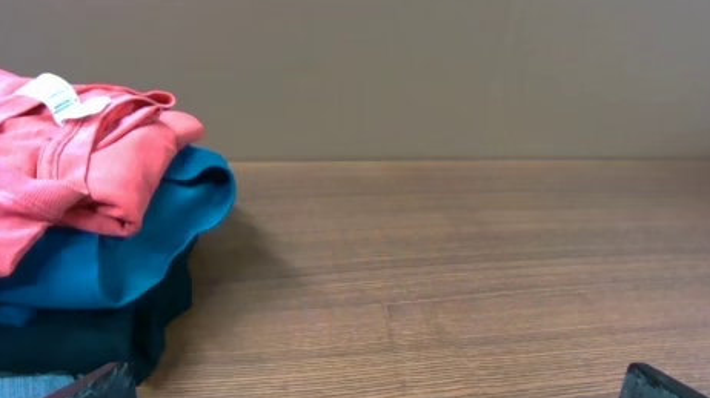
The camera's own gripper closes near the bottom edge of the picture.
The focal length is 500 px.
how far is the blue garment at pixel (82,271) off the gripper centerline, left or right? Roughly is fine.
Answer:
About 6 in to the left, I think.
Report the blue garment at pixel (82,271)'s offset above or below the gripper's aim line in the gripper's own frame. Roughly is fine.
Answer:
It's 3 in down in the gripper's frame.
